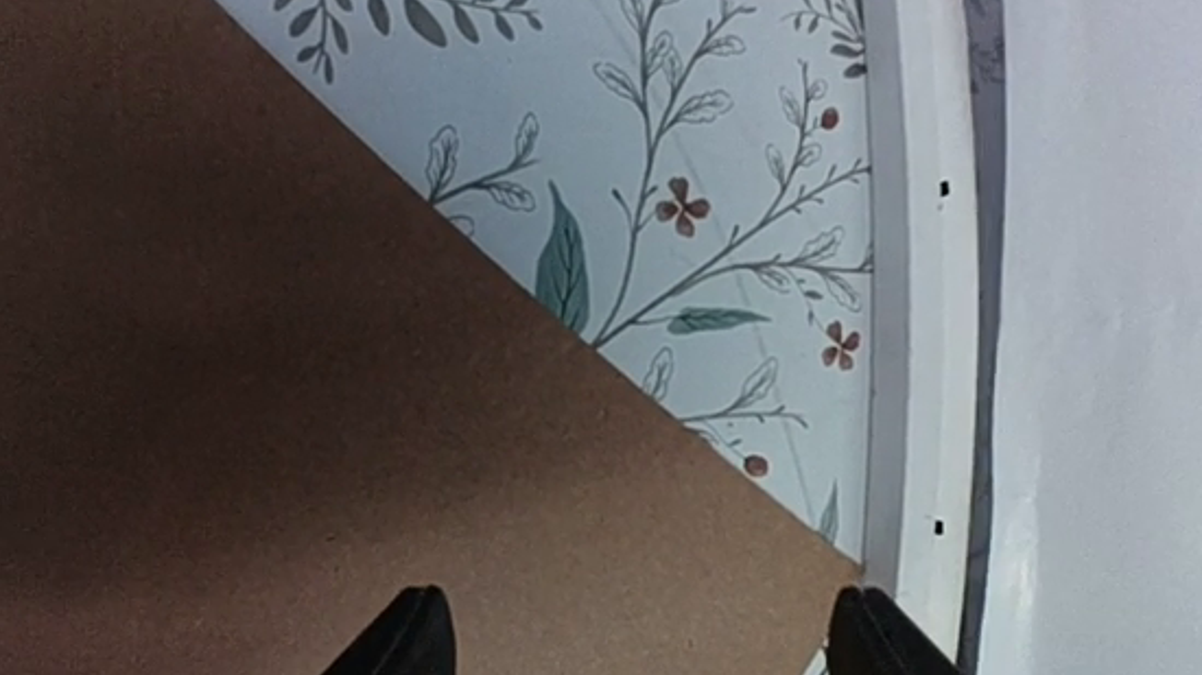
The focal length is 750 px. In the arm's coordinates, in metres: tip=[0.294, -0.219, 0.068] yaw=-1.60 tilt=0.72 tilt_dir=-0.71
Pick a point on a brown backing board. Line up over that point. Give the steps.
Brown backing board: pixel (256, 403)
Spot straight below the gripper: (495, 517)
Offset right in the image ≈ -0.049 m
Offset up in the image ≈ 0.027 m
Image right, in the arm's axes = (cos(yaw), sin(yaw)) = (cos(-1.60), sin(-1.60)) = (-0.029, -1.000)
Image up, in the arm's axes = (-sin(yaw), cos(yaw)) = (1.000, -0.029)
Move = offset right × image right + offset up × image up = -0.049 × (-0.029, -1.000) + 0.027 × (1.000, -0.029) = (0.028, 0.048) m
Goal = tip + move = (0.294, -0.219) + (0.028, 0.048) = (0.322, -0.171) m
Distance to move = √(0.028² + 0.048²) = 0.056 m
Lined up before moving (within 0.02 m)? 0.056 ≥ 0.02, so no
